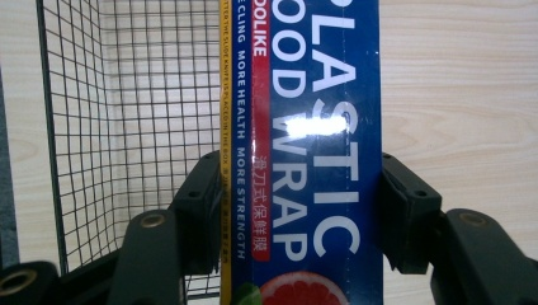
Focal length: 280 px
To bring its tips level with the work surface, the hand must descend 143 millimeters.
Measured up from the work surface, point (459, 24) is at 0 millimeters.
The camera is 255 millimeters above the work surface.
